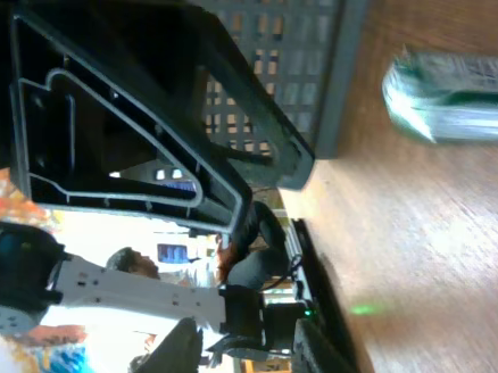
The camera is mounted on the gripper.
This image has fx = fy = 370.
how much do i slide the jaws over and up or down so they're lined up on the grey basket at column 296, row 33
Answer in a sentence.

Lining the jaws up with the grey basket requires a translation of 5.5 cm to the right and 7.1 cm up.

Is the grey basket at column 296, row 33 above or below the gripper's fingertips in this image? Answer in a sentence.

In the image, the grey basket at column 296, row 33 is above the gripper's fingertips.

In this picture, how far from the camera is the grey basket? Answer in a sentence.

The grey basket lies at roughly 40.2 cm from the camera.

